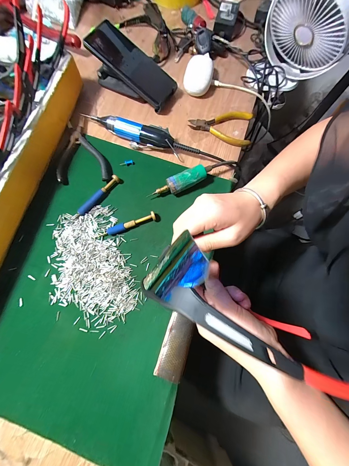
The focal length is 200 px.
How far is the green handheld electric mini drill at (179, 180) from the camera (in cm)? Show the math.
Edge pixels: (148, 195), (210, 167)
Real span across the view ≈ 11.4 cm
Span in the image = √((210 - 148)² + (195 - 167)²) = 68 px
Depth = focal length · real span / span in the image = 200 · 11.4 / 68 = 33.5 cm
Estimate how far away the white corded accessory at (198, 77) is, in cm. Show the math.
Edge pixels: (206, 53), (197, 97)
Real span across the view ≈ 9.4 cm
Span in the image = √((206 - 197)² + (97 - 53)²) = 45 px
Depth = focal length · real span / span in the image = 200 · 9.4 / 45 = 41.8 cm
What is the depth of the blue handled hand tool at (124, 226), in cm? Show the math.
Edge pixels: (99, 236), (156, 215)
Real span across the view ≈ 9.6 cm
Span in the image = √((156 - 99)² + (236 - 215)²) = 61 px
Depth = focal length · real span / span in the image = 200 · 9.6 / 61 = 31.5 cm
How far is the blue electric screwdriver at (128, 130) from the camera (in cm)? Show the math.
Edge pixels: (82, 115), (174, 140)
Real span across the view ≈ 17.5 cm
Span in the image = √((174 - 82)² + (140 - 115)²) = 95 px
Depth = focal length · real span / span in the image = 200 · 17.5 / 95 = 36.8 cm
